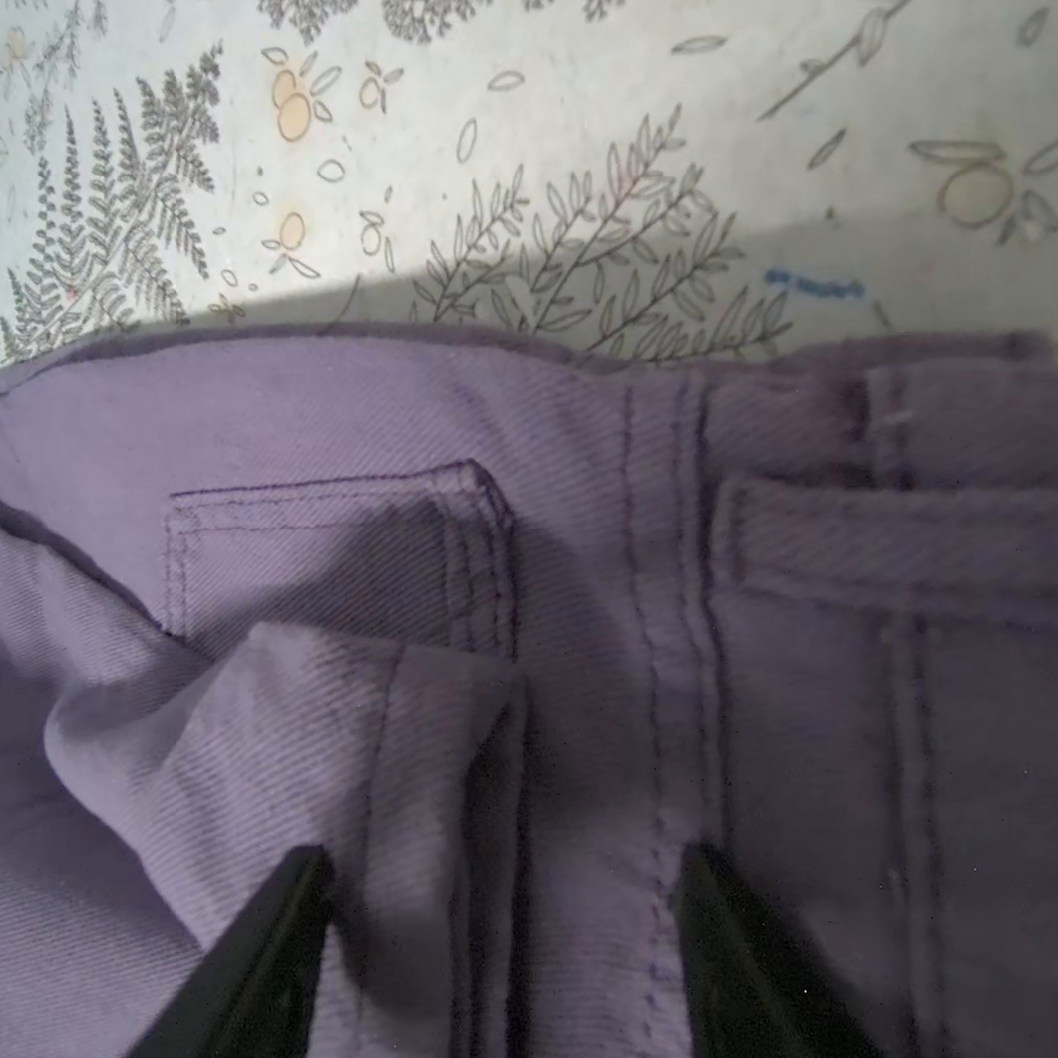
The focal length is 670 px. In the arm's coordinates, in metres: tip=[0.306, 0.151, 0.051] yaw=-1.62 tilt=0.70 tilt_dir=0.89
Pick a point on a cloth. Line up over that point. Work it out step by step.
Cloth: at (493, 612)
Where the gripper would land: (570, 820)
Gap right in the image ≈ -0.018 m
Gap up in the image ≈ 0.030 m
Image right, in the arm's axes = (cos(yaw), sin(yaw)) = (cos(-1.62), sin(-1.62)) = (-0.049, -0.999)
Image up, in the arm's axes = (-sin(yaw), cos(yaw)) = (0.999, -0.049)
Move = gap right × image right + gap up × image up = -0.018 × (-0.049, -0.999) + 0.030 × (0.999, -0.049) = (0.031, 0.017) m
Goal = tip + move = (0.306, 0.151) + (0.031, 0.017) = (0.337, 0.168) m
Length of the move = √(0.031² + 0.017²) = 0.035 m
Lined up already (within 0.02 m)? 0.035 ≥ 0.02, so no
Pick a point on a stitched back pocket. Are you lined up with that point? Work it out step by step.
Stitched back pocket: at (380, 558)
Where the gripper would land: (570, 820)
Gap right in the image ≈ -0.046 m
Gap up in the image ≈ 0.036 m
Image right, in the arm's axes = (cos(yaw), sin(yaw)) = (cos(-1.62), sin(-1.62)) = (-0.049, -0.999)
Image up, in the arm's axes = (-sin(yaw), cos(yaw)) = (0.999, -0.049)
Move = gap right × image right + gap up × image up = -0.046 × (-0.049, -0.999) + 0.036 × (0.999, -0.049) = (0.038, 0.044) m
Goal = tip + move = (0.306, 0.151) + (0.038, 0.044) = (0.344, 0.195) m
Length of the move = √(0.038² + 0.044²) = 0.058 m
Lined up (within 0.02 m)? 0.058 ≥ 0.02, so no
